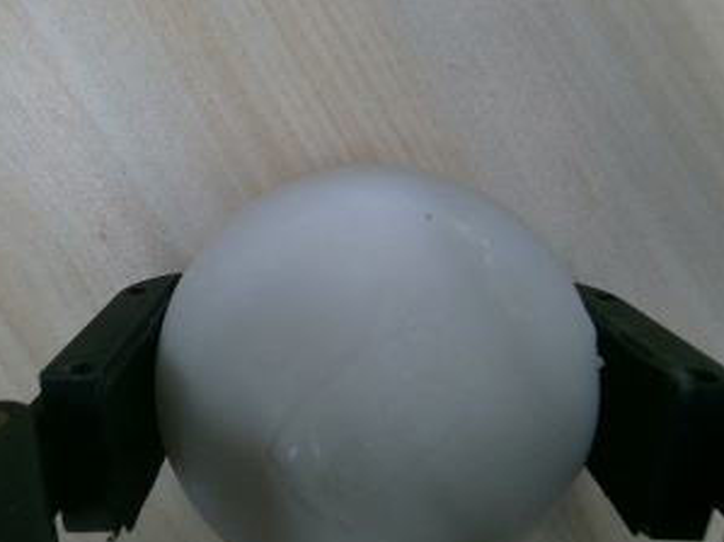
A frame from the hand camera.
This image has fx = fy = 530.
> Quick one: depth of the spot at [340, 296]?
approx. 6.7cm
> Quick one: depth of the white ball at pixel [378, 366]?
approx. 6.7cm
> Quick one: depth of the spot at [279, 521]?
approx. 6.9cm
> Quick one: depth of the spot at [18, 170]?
approx. 9.7cm
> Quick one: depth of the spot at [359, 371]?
approx. 6.7cm
